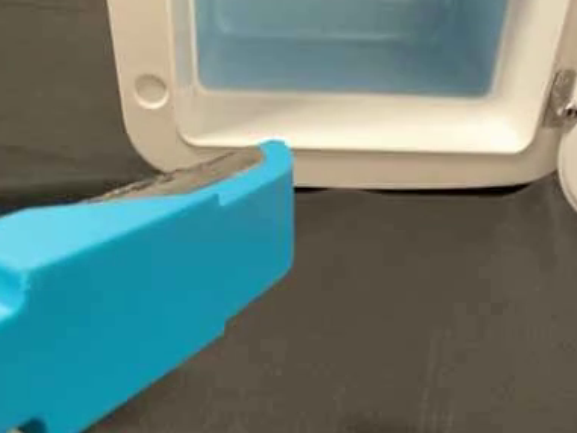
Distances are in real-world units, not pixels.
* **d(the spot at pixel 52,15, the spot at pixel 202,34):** 0.340 m
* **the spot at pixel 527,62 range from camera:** 0.401 m
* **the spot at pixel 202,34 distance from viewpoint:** 0.497 m
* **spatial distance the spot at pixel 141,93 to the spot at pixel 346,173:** 0.128 m
